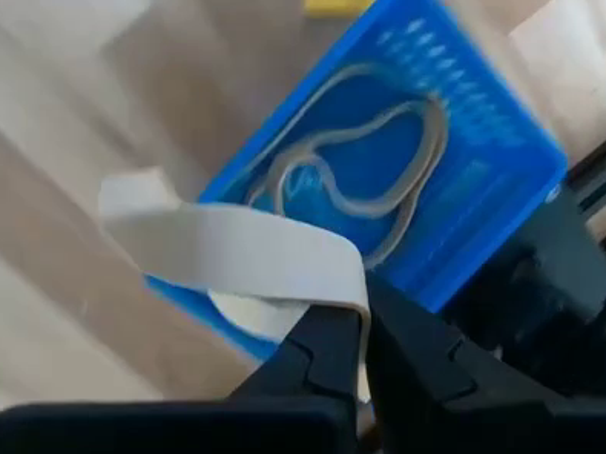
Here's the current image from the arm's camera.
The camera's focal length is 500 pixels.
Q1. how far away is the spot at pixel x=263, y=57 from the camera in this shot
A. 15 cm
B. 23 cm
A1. B

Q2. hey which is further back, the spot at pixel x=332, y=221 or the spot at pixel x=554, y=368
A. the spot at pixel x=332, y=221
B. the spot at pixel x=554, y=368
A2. A

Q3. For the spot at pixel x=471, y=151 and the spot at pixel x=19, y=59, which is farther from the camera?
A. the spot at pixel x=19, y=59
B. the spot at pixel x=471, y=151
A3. B

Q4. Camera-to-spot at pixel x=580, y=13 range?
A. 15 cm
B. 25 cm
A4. B

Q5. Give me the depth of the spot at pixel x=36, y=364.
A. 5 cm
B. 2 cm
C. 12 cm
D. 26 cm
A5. D

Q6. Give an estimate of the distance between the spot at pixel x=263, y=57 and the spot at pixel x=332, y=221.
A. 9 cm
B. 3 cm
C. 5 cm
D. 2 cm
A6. A

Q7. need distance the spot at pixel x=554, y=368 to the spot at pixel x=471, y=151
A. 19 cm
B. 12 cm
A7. B

